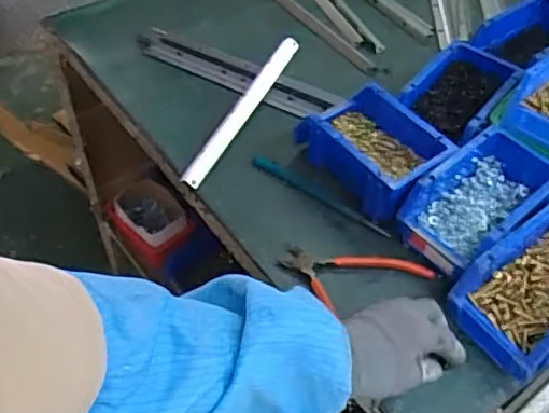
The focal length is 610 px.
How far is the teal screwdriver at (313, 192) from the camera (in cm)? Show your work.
Edge pixels: (253, 159), (392, 235)
Real span parallel to the image plane: about 17.9 cm
Span in the image = sqrt((392 - 253)^2 + (235 - 159)^2) = 158 px
Distance from the camera = focal length * real span / span in the image = 610 * 17.9 / 158 = 69.1 cm
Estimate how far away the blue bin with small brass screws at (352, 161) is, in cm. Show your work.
Edge pixels: (296, 125), (396, 214)
Real span parallel to the image plane: about 15.1 cm
Span in the image = sqrt((396 - 296)^2 + (214 - 125)^2) = 134 px
Distance from the camera = focal length * real span / span in the image = 610 * 15.1 / 134 = 68.7 cm
